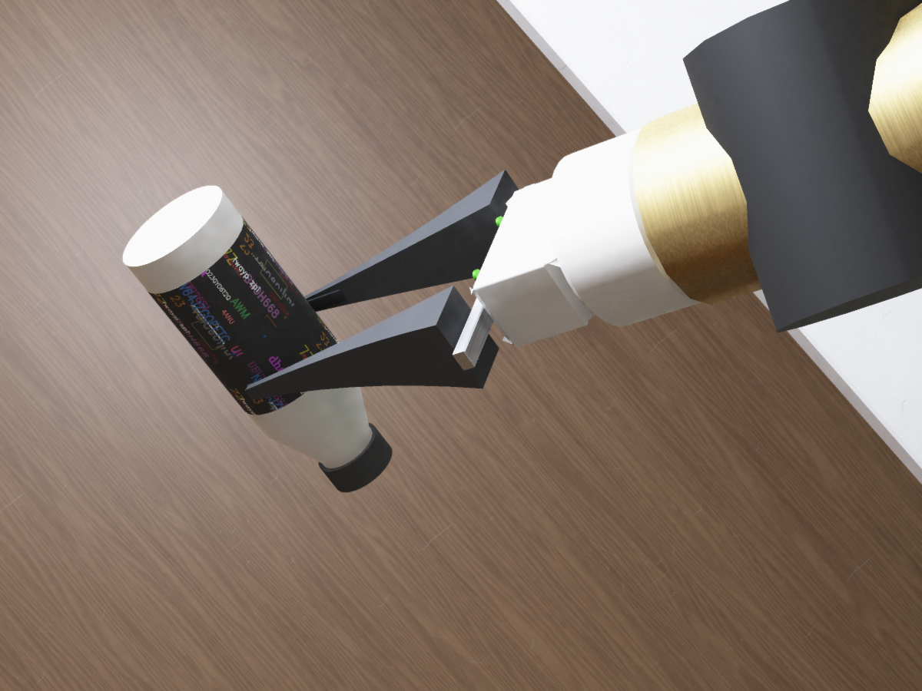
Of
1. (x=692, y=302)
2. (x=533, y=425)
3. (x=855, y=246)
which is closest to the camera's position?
(x=855, y=246)

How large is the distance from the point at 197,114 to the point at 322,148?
0.111 metres

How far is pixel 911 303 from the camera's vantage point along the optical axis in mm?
1162

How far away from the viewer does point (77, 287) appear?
182.6cm

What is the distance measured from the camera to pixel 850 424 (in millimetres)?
1839

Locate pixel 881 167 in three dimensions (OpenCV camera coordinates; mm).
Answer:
(140, -59, 713)

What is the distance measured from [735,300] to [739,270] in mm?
1089

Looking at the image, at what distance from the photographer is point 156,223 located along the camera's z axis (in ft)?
2.915

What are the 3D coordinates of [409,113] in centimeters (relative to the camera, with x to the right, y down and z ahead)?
(-4.4, -20.1, 185.2)

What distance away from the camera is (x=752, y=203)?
0.742m

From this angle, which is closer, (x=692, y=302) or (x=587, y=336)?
(x=692, y=302)

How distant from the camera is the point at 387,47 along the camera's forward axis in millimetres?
1857

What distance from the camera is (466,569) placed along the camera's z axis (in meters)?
1.814

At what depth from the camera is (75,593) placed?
5.906ft

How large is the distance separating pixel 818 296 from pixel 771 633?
1.132m

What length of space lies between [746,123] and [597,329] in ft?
3.630

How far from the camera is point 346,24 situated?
185.8 centimetres

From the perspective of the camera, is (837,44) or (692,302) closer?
(837,44)

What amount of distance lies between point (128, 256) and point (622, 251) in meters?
0.219

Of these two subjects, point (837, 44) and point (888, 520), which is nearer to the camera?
point (837, 44)

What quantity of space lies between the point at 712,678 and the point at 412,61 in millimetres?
587

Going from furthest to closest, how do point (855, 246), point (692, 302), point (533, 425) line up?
point (533, 425), point (692, 302), point (855, 246)

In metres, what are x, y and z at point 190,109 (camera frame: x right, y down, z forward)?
(-0.232, -0.203, 1.846)
